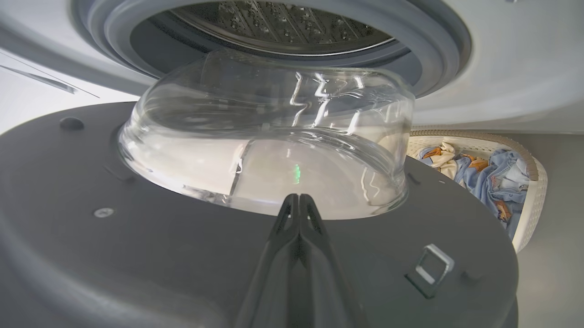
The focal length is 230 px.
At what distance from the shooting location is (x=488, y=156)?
0.422 metres

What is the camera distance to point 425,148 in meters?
0.483

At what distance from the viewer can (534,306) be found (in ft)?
1.251
